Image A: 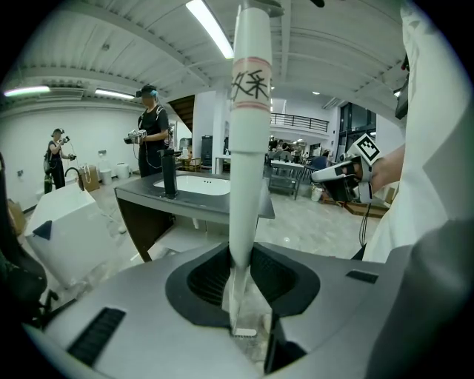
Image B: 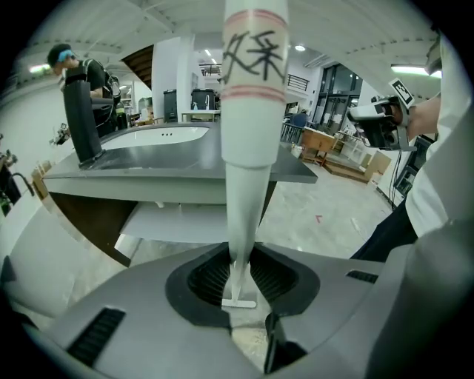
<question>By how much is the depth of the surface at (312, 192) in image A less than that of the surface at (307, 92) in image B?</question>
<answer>2630 mm</answer>
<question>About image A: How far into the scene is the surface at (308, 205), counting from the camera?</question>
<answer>2127 mm</answer>
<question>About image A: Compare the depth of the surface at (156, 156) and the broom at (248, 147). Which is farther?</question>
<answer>The surface at (156, 156)</answer>
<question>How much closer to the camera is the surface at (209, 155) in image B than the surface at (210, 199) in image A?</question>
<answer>260 mm</answer>
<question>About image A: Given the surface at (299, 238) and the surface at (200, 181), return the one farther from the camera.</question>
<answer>The surface at (299, 238)</answer>
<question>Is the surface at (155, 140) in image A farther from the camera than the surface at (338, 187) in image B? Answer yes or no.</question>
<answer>No</answer>
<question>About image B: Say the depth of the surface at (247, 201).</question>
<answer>73 mm</answer>
